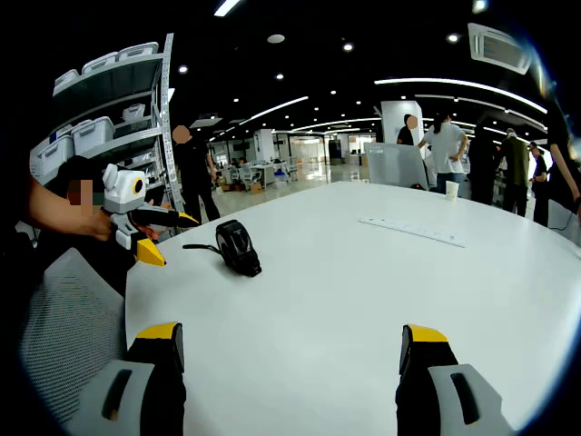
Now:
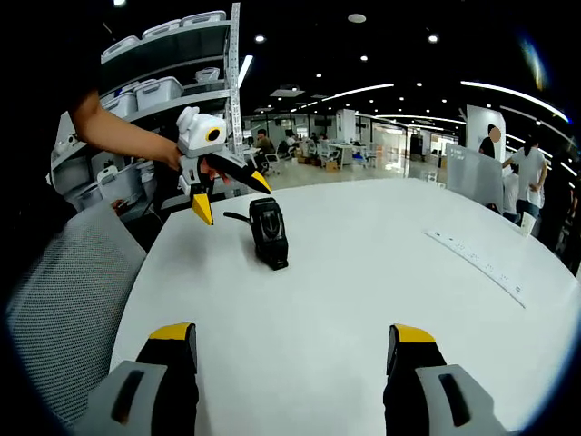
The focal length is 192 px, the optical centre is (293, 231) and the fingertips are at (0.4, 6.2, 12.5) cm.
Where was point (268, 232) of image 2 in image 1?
[240, 246]
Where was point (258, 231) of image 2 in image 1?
[231, 248]
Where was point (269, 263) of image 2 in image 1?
[244, 273]
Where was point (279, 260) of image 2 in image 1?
[254, 267]
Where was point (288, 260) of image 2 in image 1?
[260, 267]
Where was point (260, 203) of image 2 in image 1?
[227, 226]
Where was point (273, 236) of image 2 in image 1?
[244, 249]
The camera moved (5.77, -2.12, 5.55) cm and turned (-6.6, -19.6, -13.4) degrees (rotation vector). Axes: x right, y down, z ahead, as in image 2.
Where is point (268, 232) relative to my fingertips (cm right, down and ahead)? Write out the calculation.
Same point in image 1: (240, 246)
Lens distortion: small
Without the rotation = (240, 246) rotated by (6.6, 19.6, 13.4) degrees = (307, 219)
Disparity in x = 307 - 268 = 39 px
Pixels from centre = 307 - 293 = 14 px
Depth = (focal length × move right - pixels from centre × move ahead) / disparity = (192 × 5.77 - 14 × 5.55) / 39 = (1107.84 - 77.7) / 39 = 1030.14 / 39 = 26.4 cm
Right of the camera = (x - centre x) × depth / focal length = (268 - 293) × 26.4 / 192 = -3.4 cm
Down from the camera = (y - centre y) × depth / focal length = (232 - 231) × 26.4 / 192 = 0.1 cm
Offset = (right, down, depth) - fingertips = (-3.4, 0.1, 26.4) - (0.4, 6.2, 12.5) = (-3.8, -6.1, 13.9) cm
Between the fingers? no
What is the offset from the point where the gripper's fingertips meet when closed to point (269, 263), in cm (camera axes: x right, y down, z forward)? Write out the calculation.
Same point in image 1: (244, 273)
Lens distortion: small
Without the rotation = (244, 273) rotated by (6.6, 19.6, 13.4) degrees = (305, 245)
Disparity in x = 305 - 269 = 36 px
Pixels from centre = 305 - 293 = 12 px
Depth = (focal length × move right - pixels from centre × move ahead) / disparity = (192 × 5.77 - 12 × 5.55) / 36 = (1107.84 - 66.6) / 36 = 1041.24 / 36 = 28.9 cm
Right of the camera = (x - centre x) × depth / focal length = (269 - 293) × 28.9 / 192 = -3.6 cm
Down from the camera = (y - centre y) × depth / focal length = (263 - 231) × 28.9 / 192 = 4.8 cm
Offset = (right, down, depth) - fingertips = (-3.6, 4.8, 28.9) - (0.4, 6.2, 12.5) = (-4.0, -1.4, 16.4) cm
Between the fingers? no
